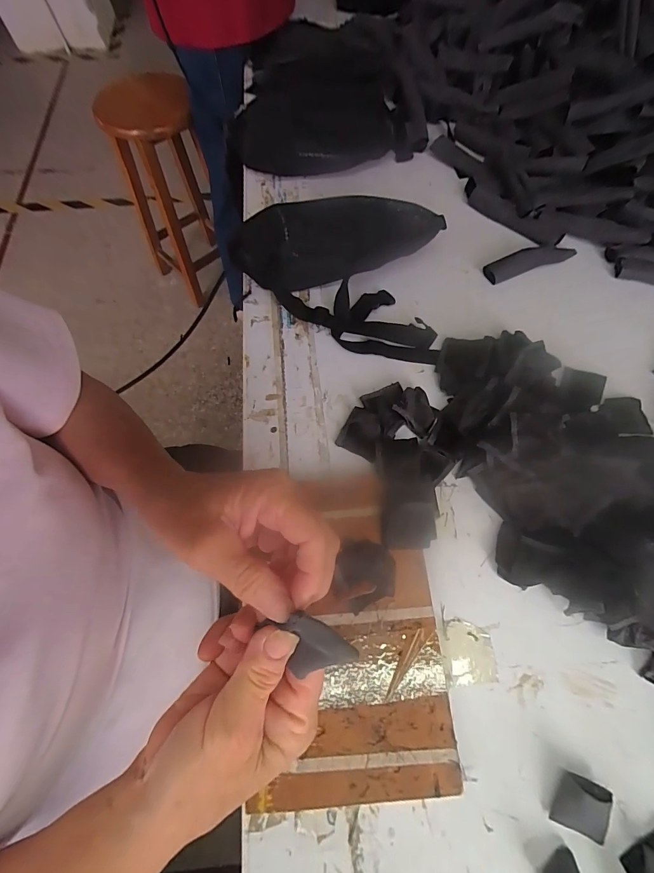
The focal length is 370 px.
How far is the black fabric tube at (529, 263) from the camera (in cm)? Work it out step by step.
Edges: (486, 279), (574, 249)
Real span ≈ 13.4 cm
Span in the image = √((574 - 486)² + (279 - 249)²) = 93 px
Distance = focal length · real span / span in the image = 370 · 13.4 / 93 = 53.3 cm
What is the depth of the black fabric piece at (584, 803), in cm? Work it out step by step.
Edges: (553, 792), (609, 821)
Real span ≈ 4.9 cm
Span in the image = √((609 - 553)² + (821 - 792)²) = 63 px
Distance = focal length · real span / span in the image = 370 · 4.9 / 63 = 28.8 cm
